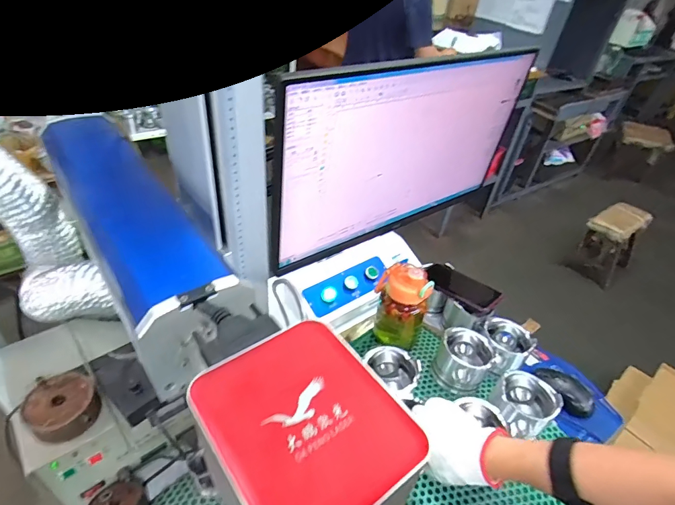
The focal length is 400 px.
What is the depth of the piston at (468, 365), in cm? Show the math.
Edge pixels: (476, 331), (450, 391)
Actual size ≈ 11.7 cm
Size in the image = √((476 − 450)² + (391 − 331)²) = 65 px
Distance from the camera = focal length × actual size ÷ size in the image = 400 × 11.7 ÷ 65 = 72.0 cm
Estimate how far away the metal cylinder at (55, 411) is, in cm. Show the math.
Edge pixels: (20, 407), (101, 407)
Actual size ≈ 9.6 cm
Size in the image = 101 − 20 = 81 px
Distance from the camera = focal length × actual size ÷ size in the image = 400 × 9.6 ÷ 81 = 47.4 cm
